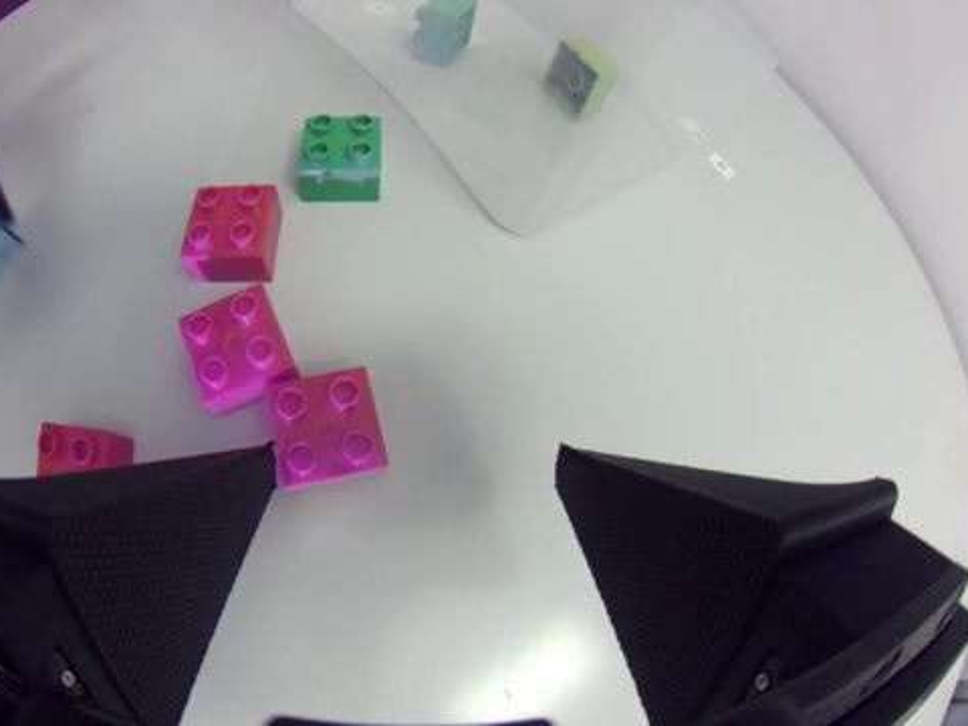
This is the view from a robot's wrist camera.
Would a ruler show the pink brick at (329, 442) as wider than 2 centimetres?
Options: No | Yes
Yes
camera to the pink brick at (329, 442) distance pls
Options: 1.4 centimetres | 6.1 centimetres | 2.9 centimetres | 12.8 centimetres
12.8 centimetres
